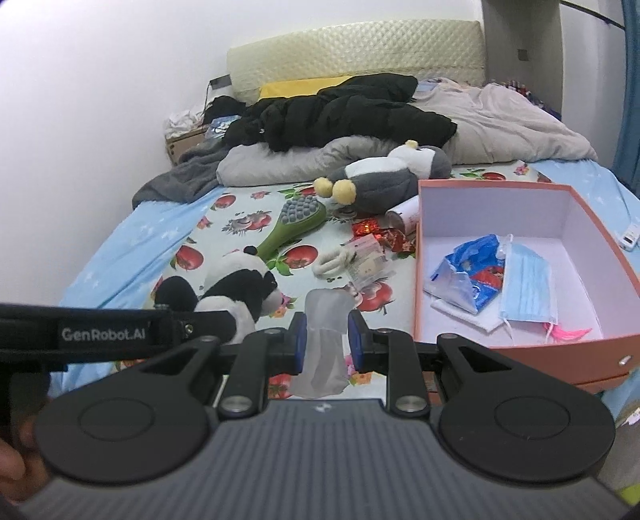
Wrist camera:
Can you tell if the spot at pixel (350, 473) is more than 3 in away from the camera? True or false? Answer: False
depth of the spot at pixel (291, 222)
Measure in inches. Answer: Somewhere near 24.1 in.
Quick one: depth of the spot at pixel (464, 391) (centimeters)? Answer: 6.1 cm, roughly.
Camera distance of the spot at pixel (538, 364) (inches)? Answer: Estimated at 8.3 in.
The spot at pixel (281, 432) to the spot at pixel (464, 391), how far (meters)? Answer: Roughly 0.044 m.
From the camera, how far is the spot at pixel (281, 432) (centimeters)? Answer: It's roughly 5.2 cm from the lens.
